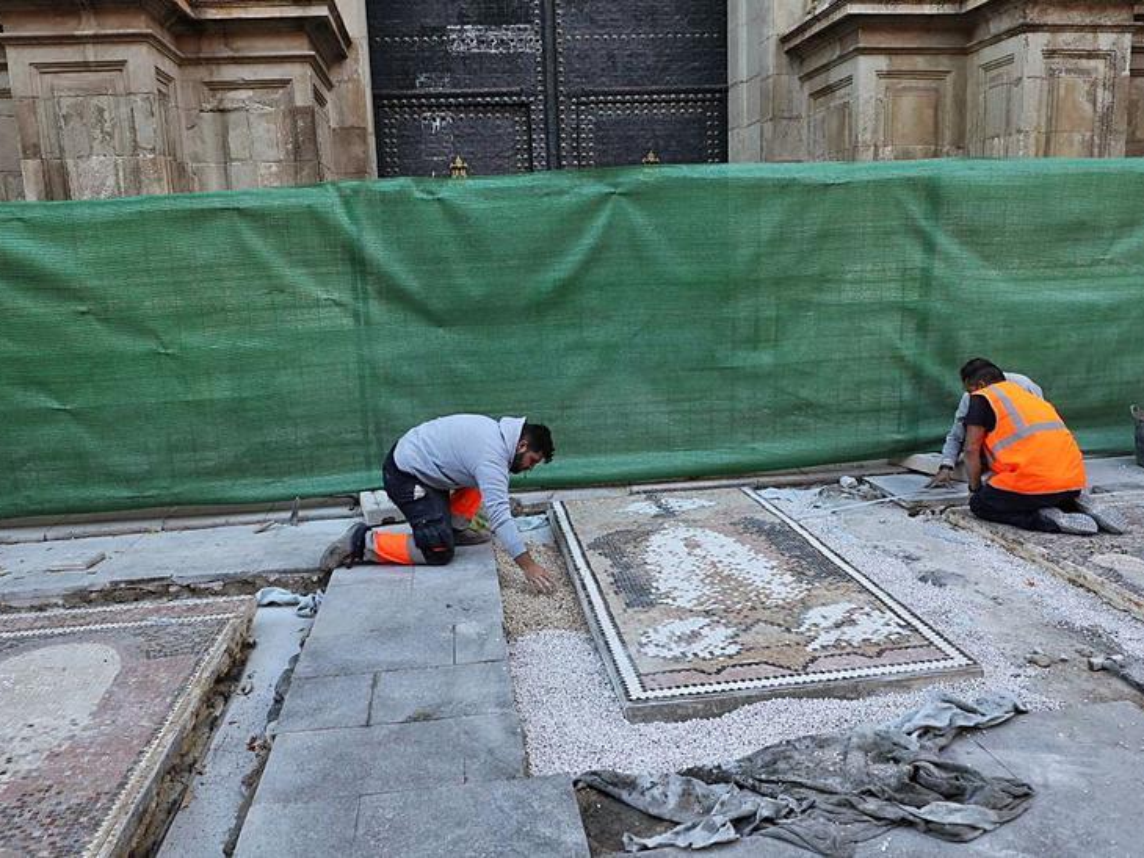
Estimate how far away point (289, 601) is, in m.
4.40
